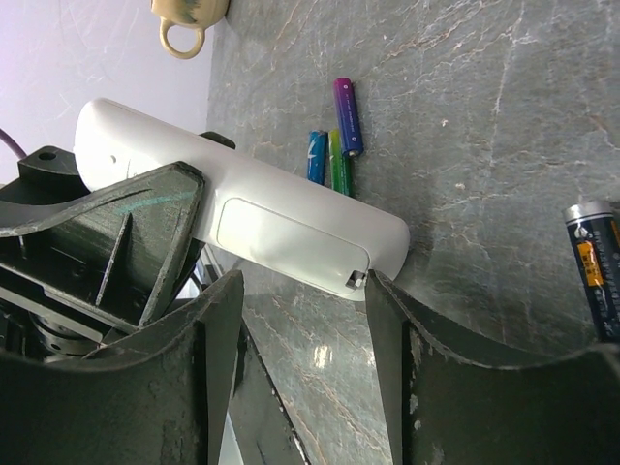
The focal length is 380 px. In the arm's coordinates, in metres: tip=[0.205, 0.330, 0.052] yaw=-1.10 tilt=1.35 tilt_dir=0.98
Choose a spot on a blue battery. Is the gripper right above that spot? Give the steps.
Blue battery: pixel (352, 142)
Where the gripper would land: (319, 279)
Offset right in the picture ~ -0.017 m (measured in the arm's xy plane; from this camera angle, the point appears right of the landing spot)
Offset up in the picture ~ 0.068 m
Picture right, in the arm's axes = (cos(yaw), sin(yaw)) = (cos(-1.10), sin(-1.10)) = (0.454, -0.891)
Picture up, in the arm's axes = (-sin(yaw), cos(yaw)) = (0.891, 0.454)
Move = offset right * picture right + offset up * picture up = -0.017 * (0.454, -0.891) + 0.068 * (0.891, 0.454) = (0.053, 0.046) m
Goal = tip + move = (0.205, 0.330) + (0.053, 0.046) = (0.258, 0.376) m
Length of the move = sqrt(0.053**2 + 0.046**2) = 0.070 m
Lined up (within 0.02 m)? 0.070 >= 0.02, so no
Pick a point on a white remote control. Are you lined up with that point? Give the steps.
White remote control: pixel (274, 218)
Where the gripper would land: (319, 279)
Offset right in the picture ~ 0.004 m
Offset up in the picture ~ 0.023 m
Picture right, in the arm's axes = (cos(yaw), sin(yaw)) = (cos(-1.10), sin(-1.10)) = (0.454, -0.891)
Picture up, in the arm's axes = (-sin(yaw), cos(yaw)) = (0.891, 0.454)
Move = offset right * picture right + offset up * picture up = 0.004 * (0.454, -0.891) + 0.023 * (0.891, 0.454) = (0.022, 0.007) m
Goal = tip + move = (0.205, 0.330) + (0.022, 0.007) = (0.227, 0.337) m
Length of the move = sqrt(0.022**2 + 0.007**2) = 0.023 m
Lined up (within 0.02 m)? 0.023 >= 0.02, so no
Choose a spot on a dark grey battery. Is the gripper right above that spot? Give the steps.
Dark grey battery: pixel (591, 223)
Where the gripper would land: (319, 279)
Offset right in the picture ~ 0.087 m
Offset up in the picture ~ 0.012 m
Picture right, in the arm's axes = (cos(yaw), sin(yaw)) = (cos(-1.10), sin(-1.10)) = (0.454, -0.891)
Picture up, in the arm's axes = (-sin(yaw), cos(yaw)) = (0.891, 0.454)
Move = offset right * picture right + offset up * picture up = 0.087 * (0.454, -0.891) + 0.012 * (0.891, 0.454) = (0.050, -0.072) m
Goal = tip + move = (0.205, 0.330) + (0.050, -0.072) = (0.255, 0.258) m
Length of the move = sqrt(0.050**2 + (-0.072)**2) = 0.088 m
Lined up (within 0.02 m)? 0.088 >= 0.02, so no
